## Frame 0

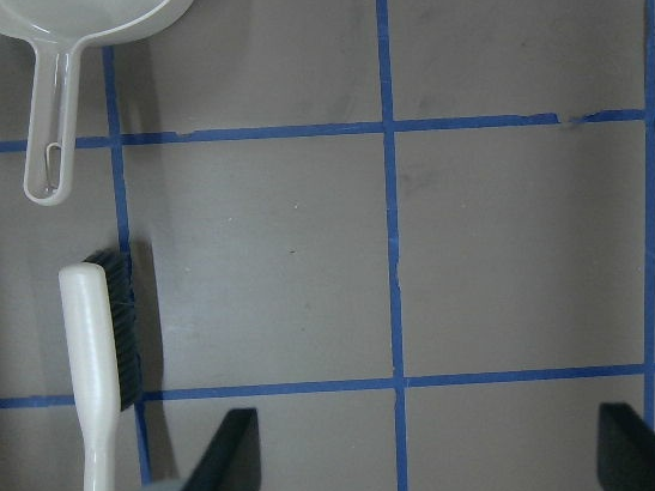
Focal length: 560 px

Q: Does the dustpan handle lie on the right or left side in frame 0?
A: Left.
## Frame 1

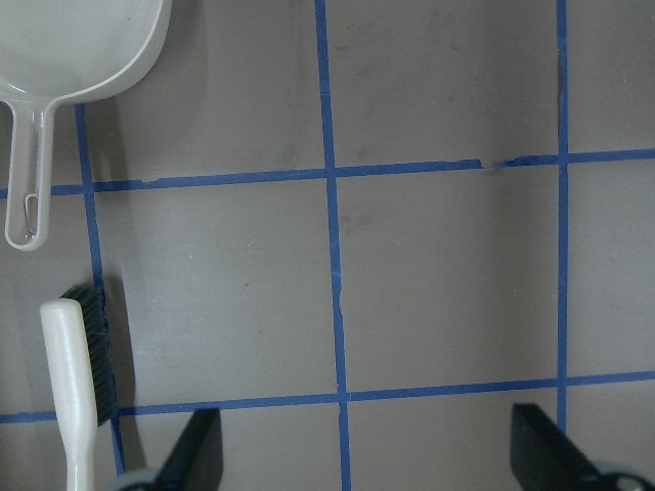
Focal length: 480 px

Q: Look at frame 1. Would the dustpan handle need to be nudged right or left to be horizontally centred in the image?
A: Right.
